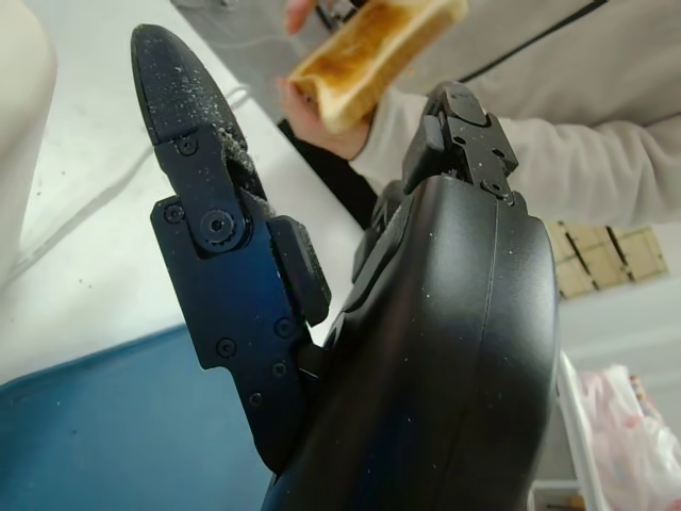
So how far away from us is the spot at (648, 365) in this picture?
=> 2.475 m
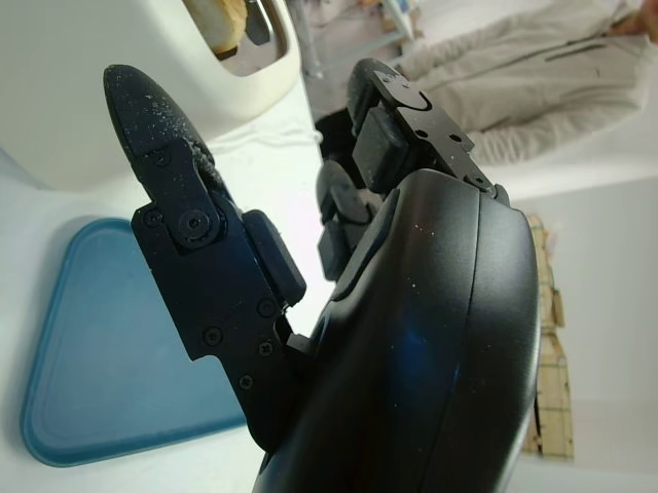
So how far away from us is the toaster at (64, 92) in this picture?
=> 0.169 m
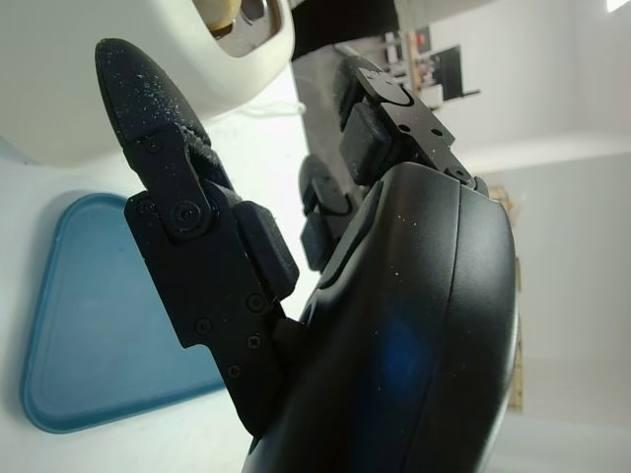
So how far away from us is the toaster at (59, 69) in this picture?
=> 0.158 m
